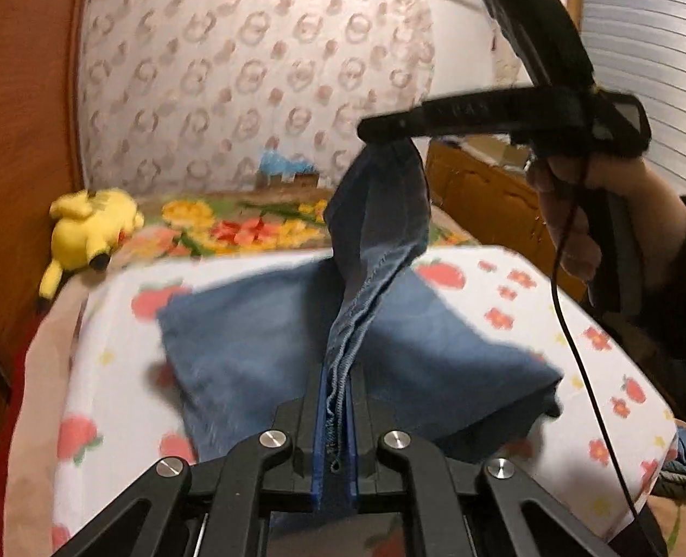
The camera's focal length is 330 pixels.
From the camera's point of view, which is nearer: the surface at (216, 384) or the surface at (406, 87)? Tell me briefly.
The surface at (216, 384) is closest.

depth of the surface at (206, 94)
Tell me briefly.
The depth is 1.60 m.

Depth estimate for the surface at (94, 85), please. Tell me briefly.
It's about 1.30 m away.

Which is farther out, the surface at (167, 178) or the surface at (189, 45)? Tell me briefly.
the surface at (167, 178)

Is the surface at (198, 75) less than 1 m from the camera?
no

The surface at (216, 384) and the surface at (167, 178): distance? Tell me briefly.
Around 1.94 m.

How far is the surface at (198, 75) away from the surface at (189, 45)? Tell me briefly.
It's about 0.20 m.

